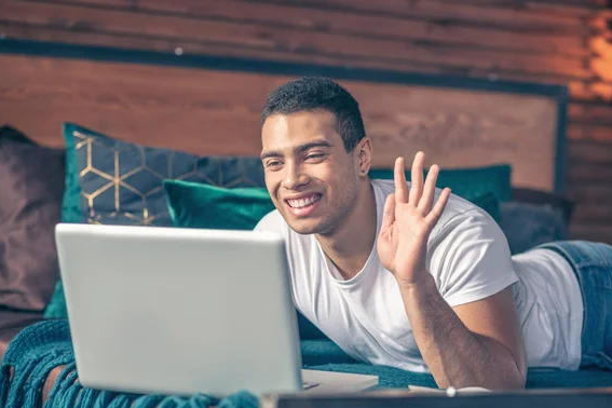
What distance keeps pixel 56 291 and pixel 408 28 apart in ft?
6.35

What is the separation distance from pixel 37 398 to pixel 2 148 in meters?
1.12

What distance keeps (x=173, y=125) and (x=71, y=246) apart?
1860mm

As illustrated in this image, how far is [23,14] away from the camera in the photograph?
9.52 ft

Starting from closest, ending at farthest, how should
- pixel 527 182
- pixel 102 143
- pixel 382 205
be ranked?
pixel 382 205 < pixel 102 143 < pixel 527 182

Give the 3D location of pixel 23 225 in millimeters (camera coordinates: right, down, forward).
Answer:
(-837, 62, 2422)

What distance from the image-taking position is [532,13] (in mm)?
3700

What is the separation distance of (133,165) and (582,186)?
2.28 metres

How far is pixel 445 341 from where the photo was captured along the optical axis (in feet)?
5.10

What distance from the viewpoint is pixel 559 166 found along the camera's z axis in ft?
12.0

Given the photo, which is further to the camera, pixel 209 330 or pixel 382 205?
pixel 382 205

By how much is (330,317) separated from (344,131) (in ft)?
1.47

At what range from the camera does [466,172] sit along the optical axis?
2.61 metres

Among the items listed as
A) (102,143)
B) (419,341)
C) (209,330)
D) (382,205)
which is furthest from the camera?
(102,143)

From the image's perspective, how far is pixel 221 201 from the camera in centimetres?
227

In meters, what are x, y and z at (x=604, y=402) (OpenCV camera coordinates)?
(0.41, 0.27, 1.11)

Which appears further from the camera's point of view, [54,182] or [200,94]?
[200,94]

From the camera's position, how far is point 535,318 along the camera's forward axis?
2044mm

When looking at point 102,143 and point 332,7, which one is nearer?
point 102,143

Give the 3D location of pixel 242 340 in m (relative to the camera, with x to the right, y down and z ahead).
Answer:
(-0.09, 0.20, 1.20)

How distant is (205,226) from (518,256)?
864 millimetres

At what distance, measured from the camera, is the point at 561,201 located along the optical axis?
308cm

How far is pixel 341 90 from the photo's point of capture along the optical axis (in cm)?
185
